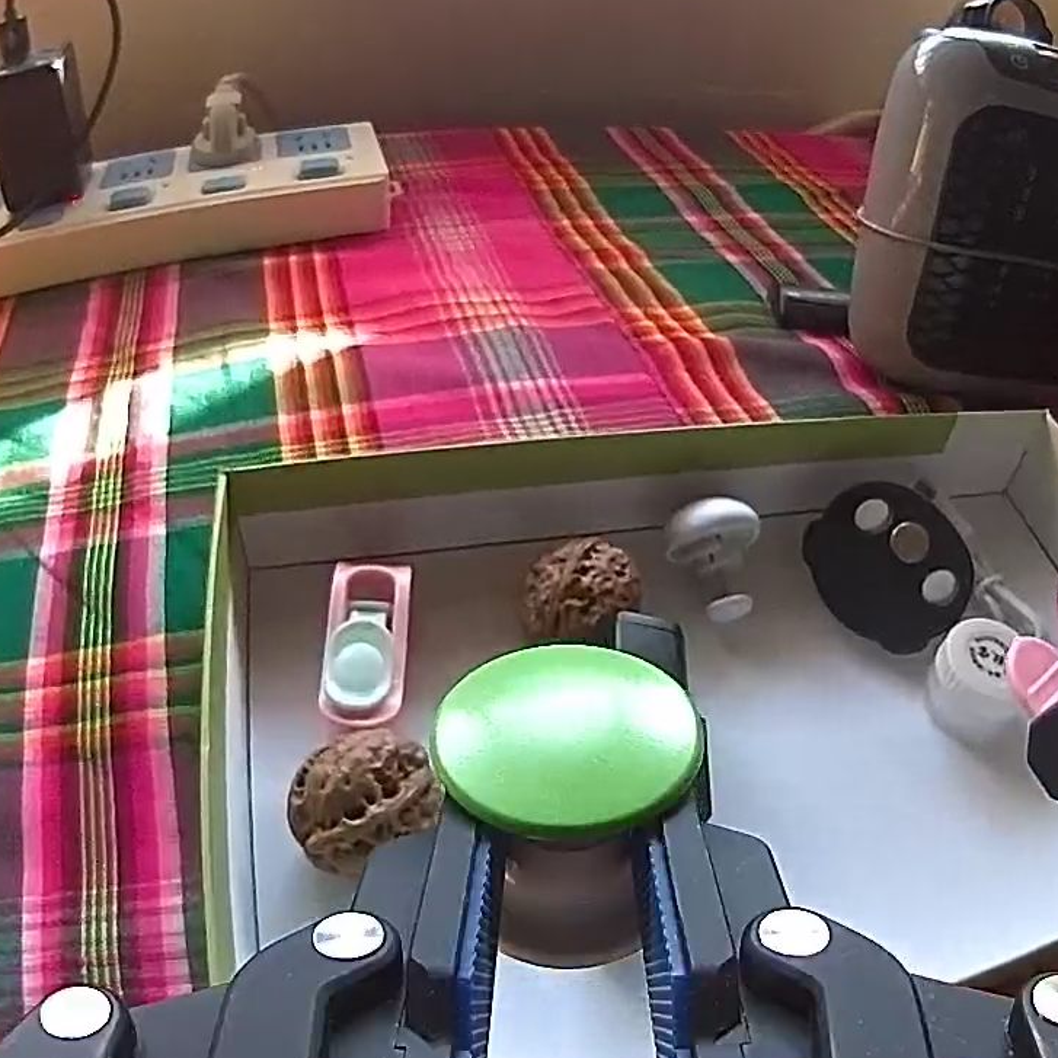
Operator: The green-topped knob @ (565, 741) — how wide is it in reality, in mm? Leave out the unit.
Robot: 33
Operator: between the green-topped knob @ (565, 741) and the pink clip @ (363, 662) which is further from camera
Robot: pink clip
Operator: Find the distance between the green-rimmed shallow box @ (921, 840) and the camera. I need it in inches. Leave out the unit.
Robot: 7.4
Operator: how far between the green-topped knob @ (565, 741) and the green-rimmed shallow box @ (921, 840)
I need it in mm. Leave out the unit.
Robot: 125
